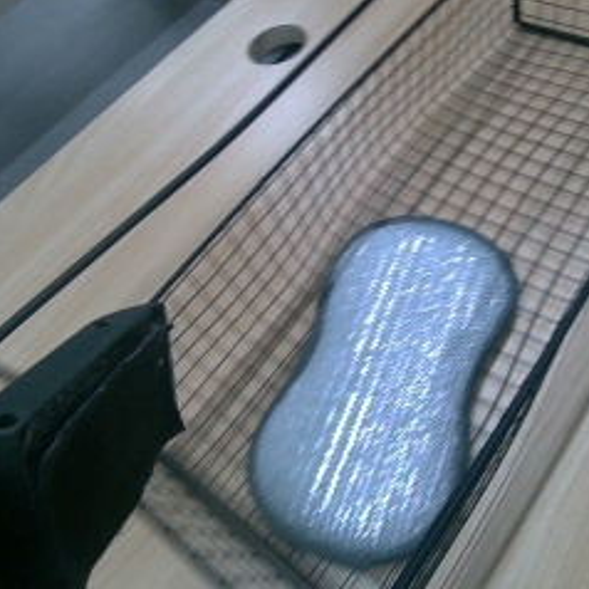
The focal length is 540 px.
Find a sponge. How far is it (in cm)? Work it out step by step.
Pixel: (389, 377)
Opposite edges: (313, 550), (465, 227)
Apparent span = sqrt((465 - 313)^2 + (550 - 227)^2) = 357 px
True span: about 16.9 cm
Distance = focal length * true span / apparent span = 540 * 16.9 / 357 = 25.6 cm
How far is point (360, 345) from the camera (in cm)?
25.7
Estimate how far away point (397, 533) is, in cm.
21.8
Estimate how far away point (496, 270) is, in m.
0.266
